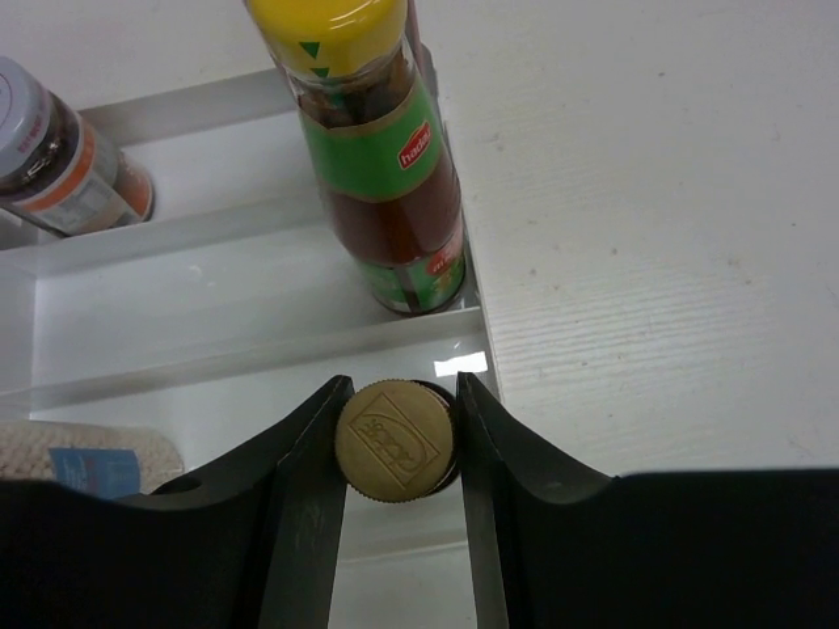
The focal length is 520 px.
- distance from fingertips to the yellow cap at pixel (x=321, y=38): 9.0 cm
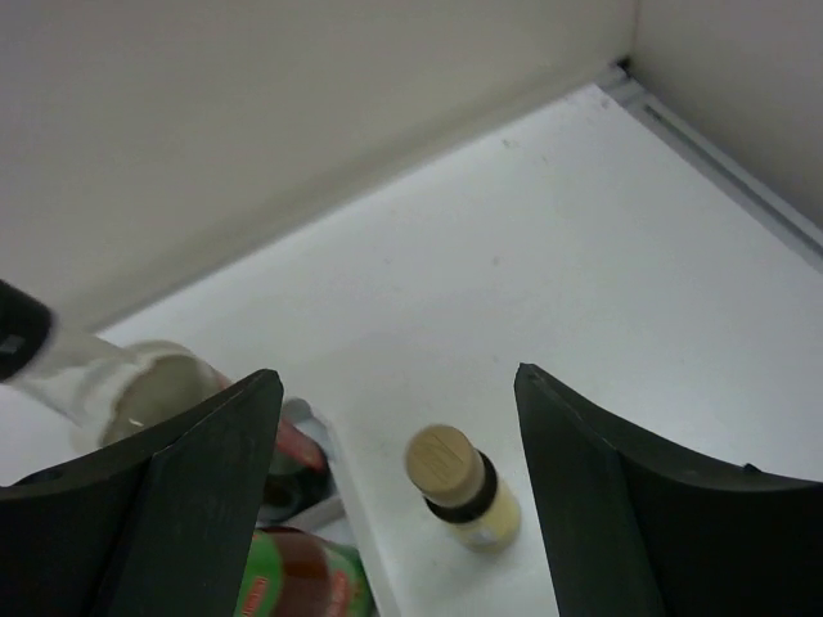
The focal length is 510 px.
- distance from fingertips to the small yellow bottle at pixel (x=467, y=495): 8.4 cm
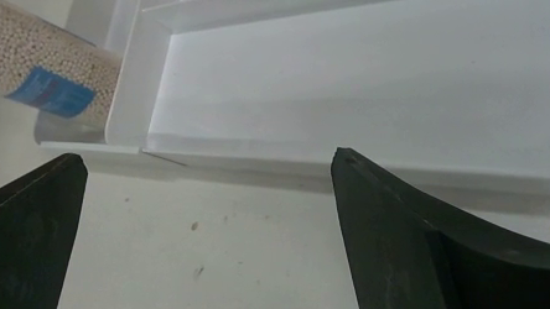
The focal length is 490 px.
- distance from fingertips to the white tiered plastic tray at pixel (x=390, y=0): 16.1 cm
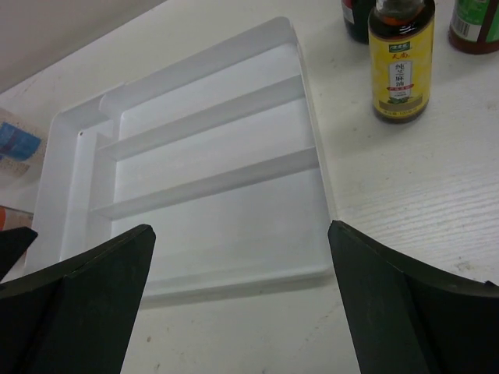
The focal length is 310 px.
- distance from fingertips to the white tiered plastic tray at pixel (x=198, y=151): 21.8 cm
